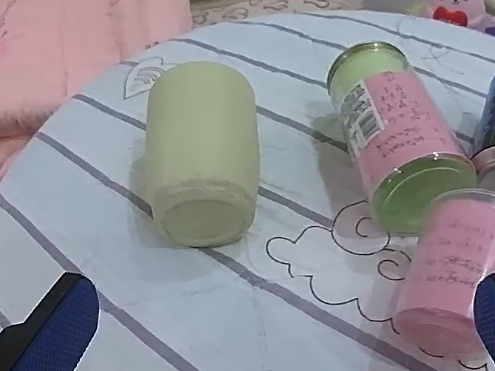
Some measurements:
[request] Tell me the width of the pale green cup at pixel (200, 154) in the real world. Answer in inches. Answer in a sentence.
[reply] A gripper closing on the pale green cup at pixel (200, 154) needs an opening of about 2.9 inches.
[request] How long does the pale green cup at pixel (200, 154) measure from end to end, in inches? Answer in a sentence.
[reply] The estimate for the length of the pale green cup at pixel (200, 154) is 4.8 inches.
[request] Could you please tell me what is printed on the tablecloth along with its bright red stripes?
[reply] The stripes on the tablecloth are actually grey, and they are printed along with cloud outlines.
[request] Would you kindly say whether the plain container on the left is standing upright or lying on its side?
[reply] The plain container on the left is lying on its side.
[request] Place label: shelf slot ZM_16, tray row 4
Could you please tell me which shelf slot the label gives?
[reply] The label gives shelf slot ZM_16.
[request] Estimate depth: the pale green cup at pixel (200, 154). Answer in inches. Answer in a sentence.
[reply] The range from the camera to the pale green cup at pixel (200, 154) is 10.1 inches.
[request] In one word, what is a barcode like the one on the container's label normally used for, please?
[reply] Scanning
